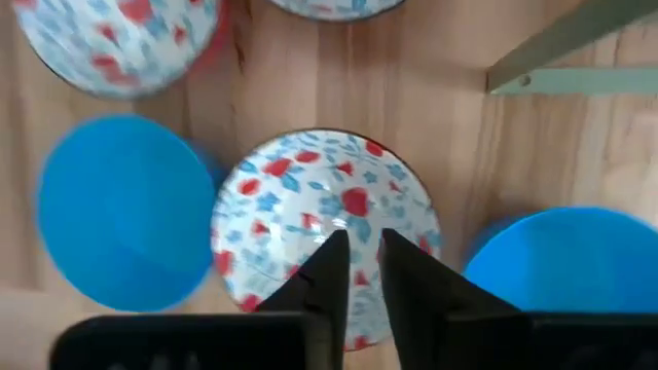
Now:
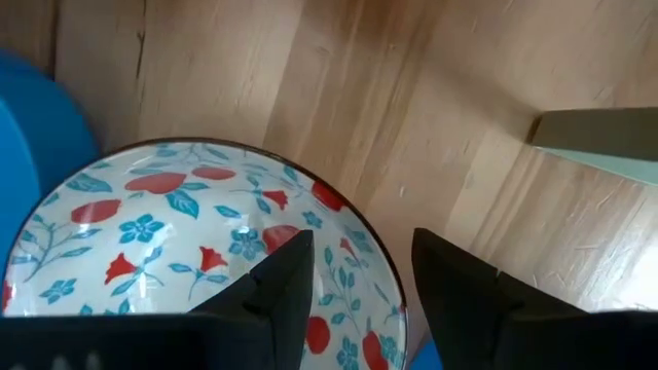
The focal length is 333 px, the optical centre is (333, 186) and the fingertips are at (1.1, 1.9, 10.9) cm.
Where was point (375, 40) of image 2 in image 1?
[366, 60]
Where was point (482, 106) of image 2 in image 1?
[448, 77]
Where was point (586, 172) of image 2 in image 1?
[540, 98]
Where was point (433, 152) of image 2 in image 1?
[425, 117]
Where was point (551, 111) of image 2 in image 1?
[494, 64]
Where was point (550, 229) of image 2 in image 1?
[529, 147]
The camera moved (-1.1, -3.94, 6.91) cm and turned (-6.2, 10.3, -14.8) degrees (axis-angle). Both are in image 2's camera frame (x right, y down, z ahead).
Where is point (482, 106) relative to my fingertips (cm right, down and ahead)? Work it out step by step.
Match in image 1: (448, 77)
Lens distortion: small
Corrected for the turn = (448, 77) rotated by (6.2, -10.3, 14.8) degrees = (416, 68)
Disparity in x = 416 − 482 = -66 px
Pixels from centre = 416 − 333 = 83 px
Depth = (focal length × move right − pixels from centre × move ahead) / disparity = (333 × (-1.1) − 83 × 6.91) / (-66) = (-366.3 − 573.53) / (-66) = -939.83 / (-66) = 14.2 cm
Right of the camera = (x − centre x) × depth / focal length = (482 − 333) × 14.2 / 333 = 6.4 cm
Down from the camera = (y − centre y) × depth / focal length = (106 − 186) × 14.2 / 333 = -3.4 cm
Offset = (right, down, depth) − fingertips = (6.4, -3.4, 14.2) − (1.1, 1.9, 10.9) = (5.3, -5.3, 3.3) cm
Between the fingers? no
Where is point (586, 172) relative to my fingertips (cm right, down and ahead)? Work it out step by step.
Match in image 1: (540, 98)
Lens distortion: small
Corrected for the turn = (540, 98) rotated by (6.2, -10.3, 14.8) degrees = (487, 114)
Disparity in x = 487 − 586 = -99 px
Pixels from centre = 487 − 333 = 154 px
Depth = (focal length × move right − pixels from centre × move ahead) / disparity = (333 × (-1.1) − 154 × 6.91) / (-99) = (-366.3 − 1064.14) / (-99) = -1430.44 / (-99) = 14.4 cm
Right of the camera ≈ 11.1 cm
Down from the camera ≈ -0.6 cm
Offset = (right, down, depth) − fingertips = (11.1, -0.6, 14.4) − (1.1, 1.9, 10.9) = (10.0, -2.5, 3.5) cm
Between the fingers? no
